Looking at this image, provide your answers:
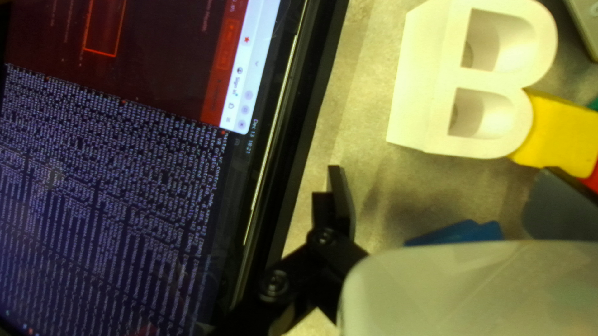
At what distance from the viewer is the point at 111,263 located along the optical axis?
184 mm

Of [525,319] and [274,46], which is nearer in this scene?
[525,319]

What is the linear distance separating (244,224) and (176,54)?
0.089 m

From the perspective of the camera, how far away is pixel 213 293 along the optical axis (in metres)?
0.160

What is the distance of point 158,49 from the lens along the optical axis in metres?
0.167

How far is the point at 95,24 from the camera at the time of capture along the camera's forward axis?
183 mm

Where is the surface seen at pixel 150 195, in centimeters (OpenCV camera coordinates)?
(-7.6, 1.4, 17.1)

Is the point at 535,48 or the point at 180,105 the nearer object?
the point at 535,48

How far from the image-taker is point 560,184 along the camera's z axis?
132 millimetres

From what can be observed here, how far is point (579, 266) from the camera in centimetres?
7.5

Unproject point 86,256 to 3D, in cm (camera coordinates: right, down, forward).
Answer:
(-12.1, 5.0, 19.1)

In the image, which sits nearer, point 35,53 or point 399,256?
point 399,256

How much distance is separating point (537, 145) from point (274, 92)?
11.7 cm

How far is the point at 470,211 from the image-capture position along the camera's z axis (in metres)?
0.188

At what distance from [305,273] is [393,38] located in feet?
0.410

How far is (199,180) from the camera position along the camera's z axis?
0.525 feet

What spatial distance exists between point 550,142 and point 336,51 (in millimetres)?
104
